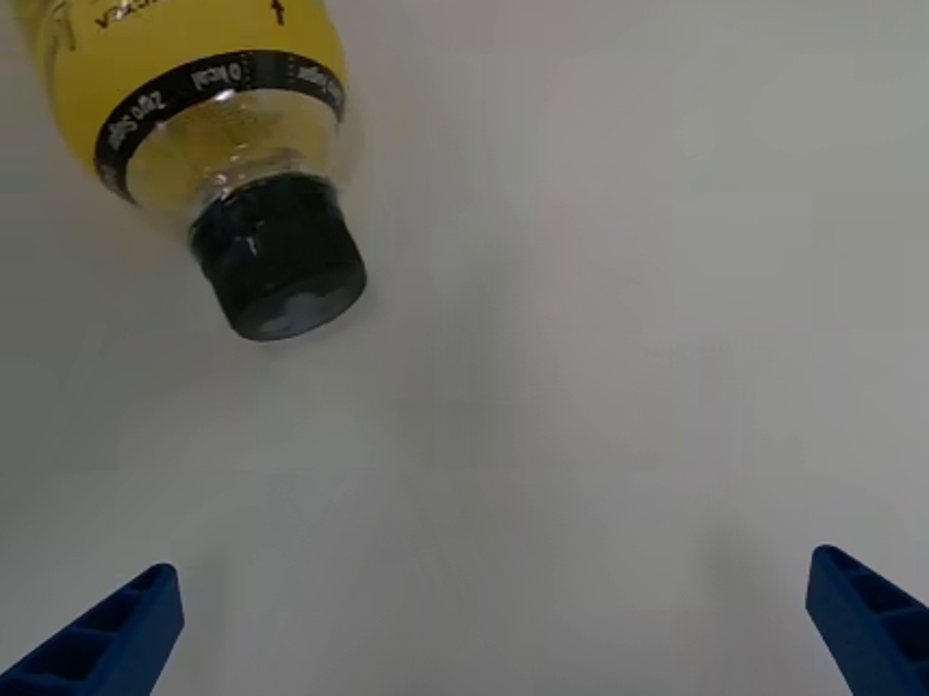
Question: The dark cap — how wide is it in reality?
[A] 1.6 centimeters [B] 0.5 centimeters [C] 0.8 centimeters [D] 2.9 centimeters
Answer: D

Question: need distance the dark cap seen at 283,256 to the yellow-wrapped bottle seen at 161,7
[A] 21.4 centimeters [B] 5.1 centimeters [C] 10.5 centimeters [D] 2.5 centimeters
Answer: B

